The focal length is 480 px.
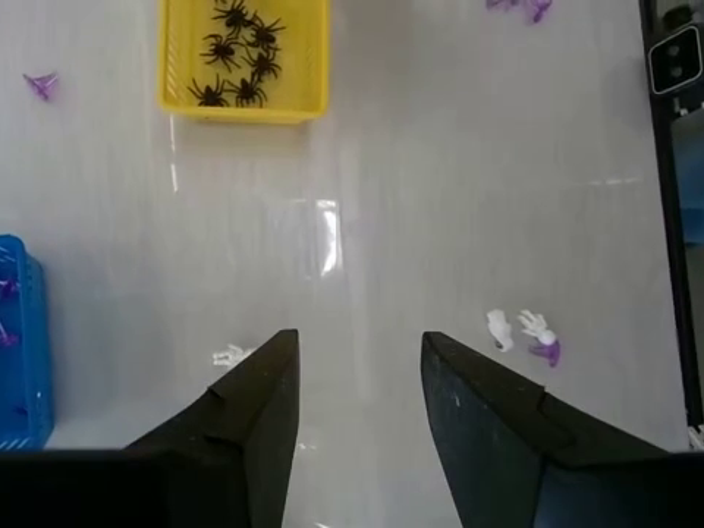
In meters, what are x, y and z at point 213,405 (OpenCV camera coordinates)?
(-0.020, 0.021, 0.068)

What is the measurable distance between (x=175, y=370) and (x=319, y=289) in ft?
0.412

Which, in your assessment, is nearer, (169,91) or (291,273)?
(169,91)

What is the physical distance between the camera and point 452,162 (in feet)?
1.312

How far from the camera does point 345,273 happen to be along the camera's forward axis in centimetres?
37.9

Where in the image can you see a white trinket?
(229, 357)

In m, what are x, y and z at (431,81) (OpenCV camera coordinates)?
(0.065, -0.151, 0.399)

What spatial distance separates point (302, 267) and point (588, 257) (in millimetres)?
247

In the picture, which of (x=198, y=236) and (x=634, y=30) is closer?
(x=198, y=236)

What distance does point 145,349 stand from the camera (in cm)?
34.6

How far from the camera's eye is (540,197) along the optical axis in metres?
0.415

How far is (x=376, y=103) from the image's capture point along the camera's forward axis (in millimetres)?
389

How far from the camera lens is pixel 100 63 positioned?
347 mm

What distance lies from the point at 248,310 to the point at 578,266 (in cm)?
28.1

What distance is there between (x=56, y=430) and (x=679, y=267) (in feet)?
1.742

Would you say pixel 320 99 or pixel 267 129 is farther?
pixel 267 129

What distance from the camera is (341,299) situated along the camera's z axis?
37.7 cm

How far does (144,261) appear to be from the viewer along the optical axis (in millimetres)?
349
